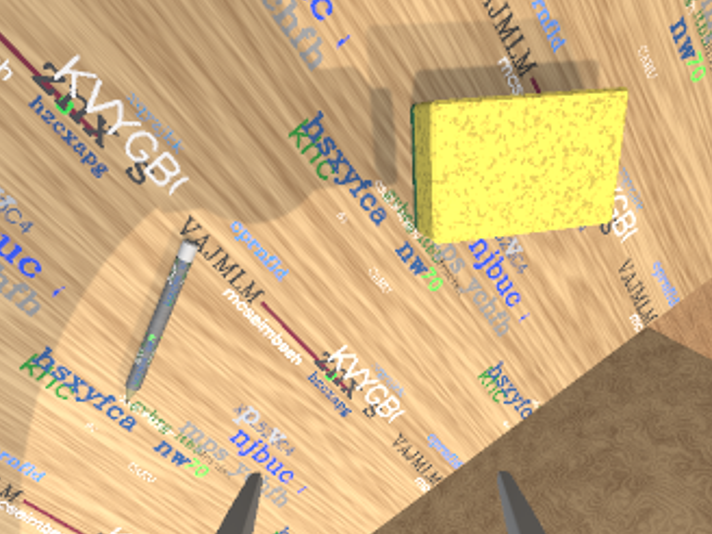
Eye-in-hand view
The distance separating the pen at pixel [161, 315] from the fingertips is 18cm.
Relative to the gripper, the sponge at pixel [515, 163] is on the right.
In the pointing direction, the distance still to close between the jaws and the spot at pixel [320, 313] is 16cm.
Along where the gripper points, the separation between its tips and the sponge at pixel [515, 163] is 16cm.
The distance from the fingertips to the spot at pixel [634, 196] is 27cm.
